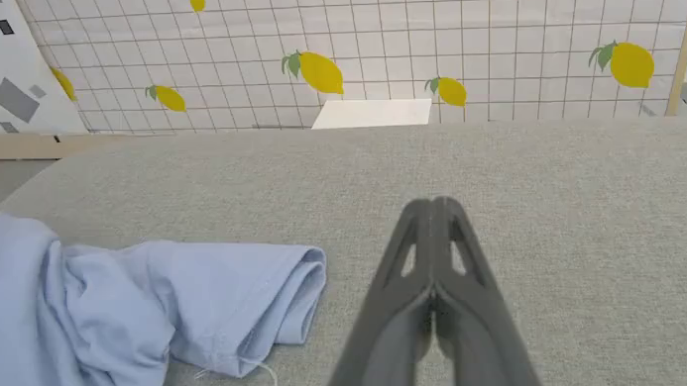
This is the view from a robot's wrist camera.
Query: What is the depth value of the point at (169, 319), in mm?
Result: Around 259 mm.
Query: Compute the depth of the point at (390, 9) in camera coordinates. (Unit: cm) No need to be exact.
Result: Somewhere near 86 cm.
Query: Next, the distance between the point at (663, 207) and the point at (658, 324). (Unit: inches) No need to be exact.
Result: About 4 in apart.
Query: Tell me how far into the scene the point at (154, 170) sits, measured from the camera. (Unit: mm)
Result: 455 mm, roughly.
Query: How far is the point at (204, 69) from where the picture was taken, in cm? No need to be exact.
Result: That's 103 cm.
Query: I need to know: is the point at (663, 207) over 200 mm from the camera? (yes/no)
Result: yes
